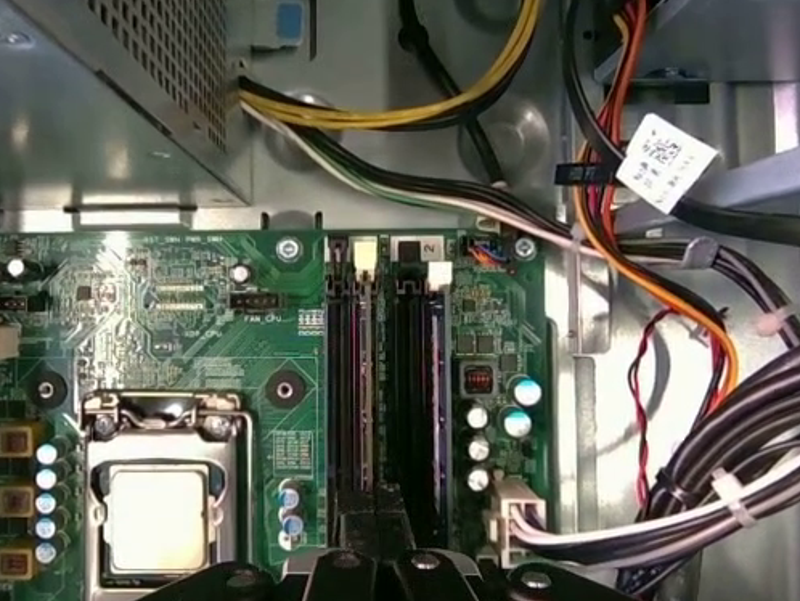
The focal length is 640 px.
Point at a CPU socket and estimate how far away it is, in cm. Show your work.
Position in the image: (167, 497)
Edge pixels: (85, 501), (249, 498)
Span in the image = √((249 - 85)² + (501 - 498)²) = 164 px
Physical span ≈ 4.9 cm
Depth = focal length · physical span / span in the image = 640 · 4.9 / 164 = 19.1 cm
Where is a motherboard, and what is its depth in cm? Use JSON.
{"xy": [74, 420], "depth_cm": 19.6}
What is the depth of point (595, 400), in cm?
19.8
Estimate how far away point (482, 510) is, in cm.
18.3
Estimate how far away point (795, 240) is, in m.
0.122
